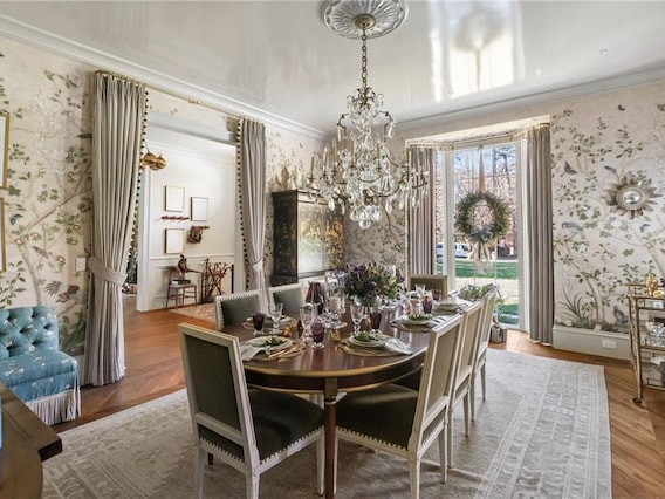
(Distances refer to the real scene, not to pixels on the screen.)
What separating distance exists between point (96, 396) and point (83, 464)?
3.59 feet

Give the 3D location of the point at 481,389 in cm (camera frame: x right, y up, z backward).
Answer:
(128, -120, -298)

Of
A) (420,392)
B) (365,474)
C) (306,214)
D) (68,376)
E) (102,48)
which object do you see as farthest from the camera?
(306,214)

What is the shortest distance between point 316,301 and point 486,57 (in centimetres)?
279

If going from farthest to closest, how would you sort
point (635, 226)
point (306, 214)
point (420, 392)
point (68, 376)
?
point (306, 214)
point (635, 226)
point (68, 376)
point (420, 392)

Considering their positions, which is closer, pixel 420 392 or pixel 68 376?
pixel 420 392

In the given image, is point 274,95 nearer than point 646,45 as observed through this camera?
No

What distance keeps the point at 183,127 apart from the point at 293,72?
4.85 feet

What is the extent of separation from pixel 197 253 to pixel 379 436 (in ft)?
21.6

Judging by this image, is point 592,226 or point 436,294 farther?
point 592,226

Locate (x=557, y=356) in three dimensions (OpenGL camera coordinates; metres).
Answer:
(2.58, -1.23, -3.98)

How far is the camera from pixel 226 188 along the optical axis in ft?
26.3

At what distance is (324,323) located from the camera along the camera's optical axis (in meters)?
2.29

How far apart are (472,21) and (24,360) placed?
166 inches

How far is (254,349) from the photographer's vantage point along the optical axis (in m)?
1.87

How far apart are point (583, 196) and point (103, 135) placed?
5.13 m

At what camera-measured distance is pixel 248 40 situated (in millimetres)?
3034

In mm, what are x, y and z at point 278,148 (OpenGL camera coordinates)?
(-804, 1496, -5191)

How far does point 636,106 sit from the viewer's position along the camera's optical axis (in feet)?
12.2

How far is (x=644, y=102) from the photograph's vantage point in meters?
3.68

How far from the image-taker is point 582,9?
260 cm

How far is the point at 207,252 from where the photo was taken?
7.69m

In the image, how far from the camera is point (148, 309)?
6.60 metres
